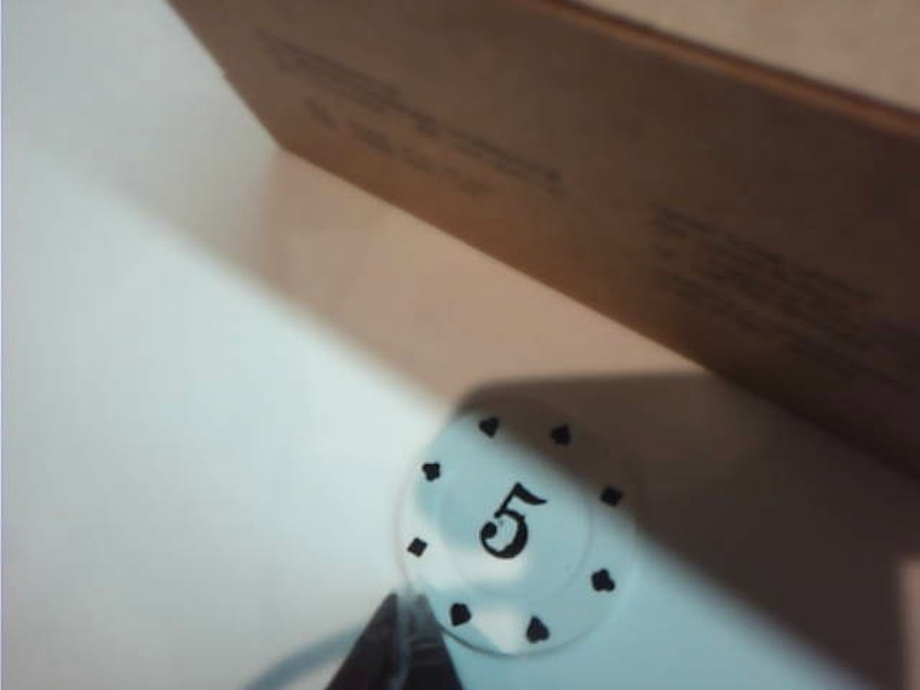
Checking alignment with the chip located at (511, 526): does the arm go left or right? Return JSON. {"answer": "right"}
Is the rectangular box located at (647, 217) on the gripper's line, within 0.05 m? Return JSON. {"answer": false}
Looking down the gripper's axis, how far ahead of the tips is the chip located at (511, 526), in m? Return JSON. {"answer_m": 0.013}
